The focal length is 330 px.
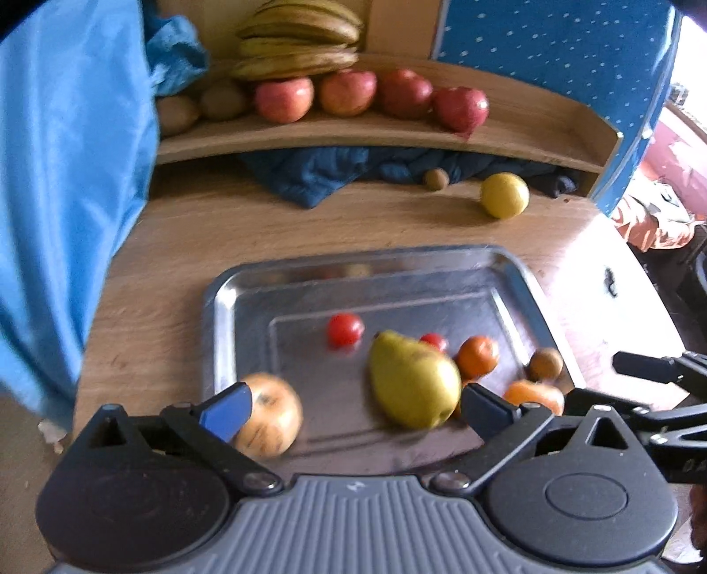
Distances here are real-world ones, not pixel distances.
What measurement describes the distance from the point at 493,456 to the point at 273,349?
199mm

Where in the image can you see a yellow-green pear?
[411, 380]

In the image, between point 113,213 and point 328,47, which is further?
point 328,47

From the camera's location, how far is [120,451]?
0.197 feet

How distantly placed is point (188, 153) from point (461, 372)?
0.340 metres

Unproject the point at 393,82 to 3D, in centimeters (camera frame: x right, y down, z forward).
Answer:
(4.2, -25.9, 31.1)

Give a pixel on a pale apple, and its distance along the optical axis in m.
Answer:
(270, 415), 0.174 m

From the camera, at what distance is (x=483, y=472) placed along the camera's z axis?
0.206 feet

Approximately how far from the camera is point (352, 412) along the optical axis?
0.220m

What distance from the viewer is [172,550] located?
0.037 meters

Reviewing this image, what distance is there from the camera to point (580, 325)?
0.935 feet

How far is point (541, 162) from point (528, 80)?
5.54 inches

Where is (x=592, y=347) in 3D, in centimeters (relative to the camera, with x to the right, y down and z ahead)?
(24.1, 4.1, 27.0)

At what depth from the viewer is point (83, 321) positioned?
220 millimetres

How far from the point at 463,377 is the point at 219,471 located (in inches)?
8.33

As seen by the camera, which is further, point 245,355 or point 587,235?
point 587,235

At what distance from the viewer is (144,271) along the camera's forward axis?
27.0 centimetres

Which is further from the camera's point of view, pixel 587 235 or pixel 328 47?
pixel 587 235

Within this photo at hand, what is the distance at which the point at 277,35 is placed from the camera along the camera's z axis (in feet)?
0.825

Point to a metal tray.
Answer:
(221, 309)
